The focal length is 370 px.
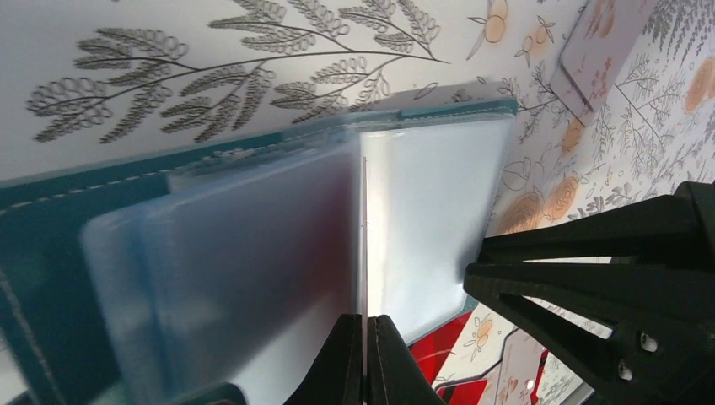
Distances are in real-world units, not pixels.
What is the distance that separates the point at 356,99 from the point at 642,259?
4.79 inches

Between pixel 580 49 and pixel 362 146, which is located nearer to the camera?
pixel 362 146

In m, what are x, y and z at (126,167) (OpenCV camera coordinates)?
(-0.051, -0.007, 0.079)

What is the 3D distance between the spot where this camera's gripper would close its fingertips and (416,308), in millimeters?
61

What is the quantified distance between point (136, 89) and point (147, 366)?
0.066 metres

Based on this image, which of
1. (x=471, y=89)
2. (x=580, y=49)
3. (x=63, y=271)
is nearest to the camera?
(x=63, y=271)

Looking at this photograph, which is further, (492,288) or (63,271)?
(492,288)

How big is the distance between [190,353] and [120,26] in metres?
0.078

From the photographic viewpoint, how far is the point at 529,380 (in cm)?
28.7

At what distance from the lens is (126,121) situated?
7.8 cm

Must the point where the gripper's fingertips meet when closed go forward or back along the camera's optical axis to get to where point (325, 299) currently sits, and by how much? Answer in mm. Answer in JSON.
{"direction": "forward", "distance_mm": 25}

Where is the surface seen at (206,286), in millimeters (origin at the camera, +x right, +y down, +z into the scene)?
(-38, 21, 91)

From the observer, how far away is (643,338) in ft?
0.400

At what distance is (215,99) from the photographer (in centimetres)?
8.6

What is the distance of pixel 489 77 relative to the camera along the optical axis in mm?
138

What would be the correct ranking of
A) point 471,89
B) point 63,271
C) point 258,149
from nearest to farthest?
point 63,271
point 258,149
point 471,89

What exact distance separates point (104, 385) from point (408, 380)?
0.241 feet

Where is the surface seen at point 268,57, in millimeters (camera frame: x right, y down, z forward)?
(-22, -35, 90)

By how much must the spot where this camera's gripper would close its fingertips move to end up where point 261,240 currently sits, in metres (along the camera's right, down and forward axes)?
(-0.027, -0.024, 0.001)

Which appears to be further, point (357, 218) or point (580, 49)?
point (580, 49)

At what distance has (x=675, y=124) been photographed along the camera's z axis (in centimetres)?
27.3

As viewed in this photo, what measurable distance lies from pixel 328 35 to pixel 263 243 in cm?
5.8

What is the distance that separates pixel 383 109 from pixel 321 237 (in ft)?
0.146

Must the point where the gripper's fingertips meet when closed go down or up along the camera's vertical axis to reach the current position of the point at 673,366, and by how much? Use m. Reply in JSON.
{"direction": "down", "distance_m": 0.018}

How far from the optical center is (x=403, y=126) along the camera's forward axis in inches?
4.42

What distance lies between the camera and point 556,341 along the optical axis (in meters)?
0.146

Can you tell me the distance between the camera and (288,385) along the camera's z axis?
0.125m
